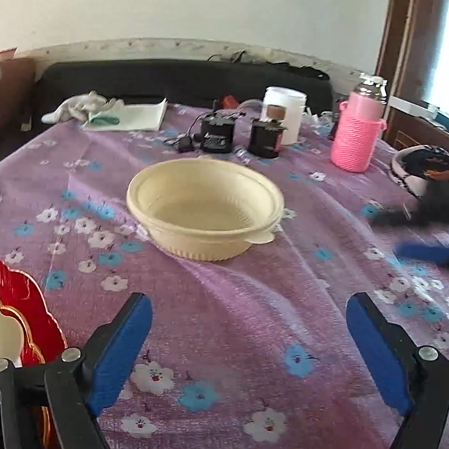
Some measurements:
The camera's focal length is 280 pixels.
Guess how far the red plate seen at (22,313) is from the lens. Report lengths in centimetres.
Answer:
12.2 cm
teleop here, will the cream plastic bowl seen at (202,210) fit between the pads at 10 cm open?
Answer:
no
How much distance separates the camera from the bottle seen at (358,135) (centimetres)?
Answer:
46.7 cm
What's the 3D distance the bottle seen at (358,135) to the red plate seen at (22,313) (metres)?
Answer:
0.525 m
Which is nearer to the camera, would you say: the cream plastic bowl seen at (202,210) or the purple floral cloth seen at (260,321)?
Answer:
the purple floral cloth
